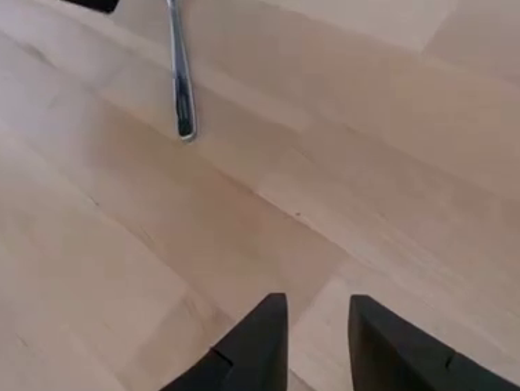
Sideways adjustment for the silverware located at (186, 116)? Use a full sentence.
To line the gripper up with the silverware located at (186, 116), it needs to move 5.7 centimetres to the left.
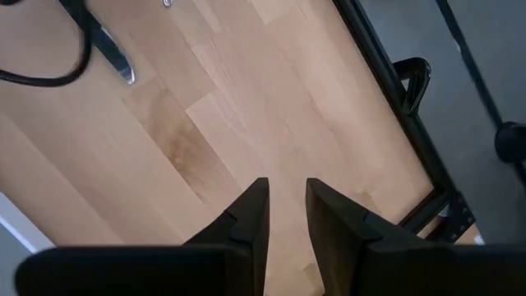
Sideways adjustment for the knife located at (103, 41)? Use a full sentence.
To line the gripper up with the knife located at (103, 41), it needs to move 17.8 centimetres to the left.
